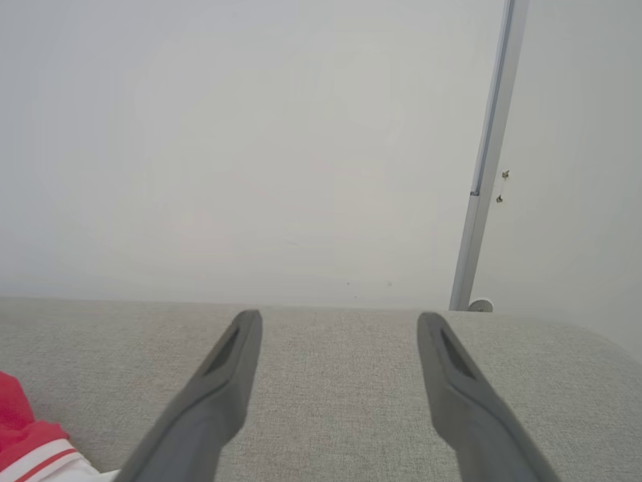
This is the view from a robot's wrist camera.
how far away is the surface at (504, 3) from the camera in this shot
[1] 13.3 inches [2] 18.8 inches [3] 26.6 inches
=> [2] 18.8 inches
how far away is the surface at (512, 94) from the camera in this shot
[1] 40.1 inches [2] 75.6 inches [3] 21.3 inches
=> [3] 21.3 inches
how far away is the surface at (448, 28) from the camera in this shot
[1] 31.0 inches [2] 19.2 inches
=> [2] 19.2 inches
